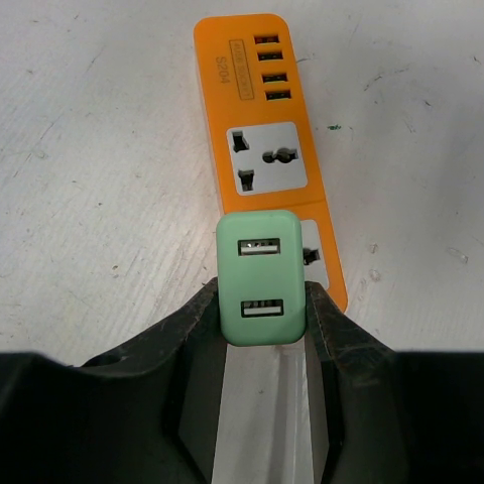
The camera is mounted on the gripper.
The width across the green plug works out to 2.6 centimetres.
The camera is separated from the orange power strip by 19.2 centimetres.
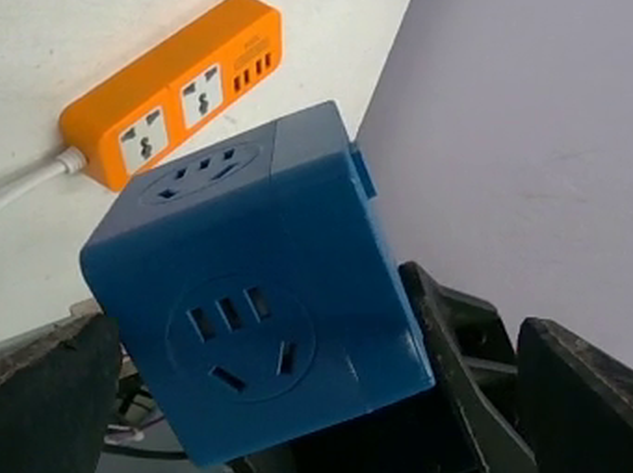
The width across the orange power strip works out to 5.4 centimetres.
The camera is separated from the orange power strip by 41.4 centimetres.
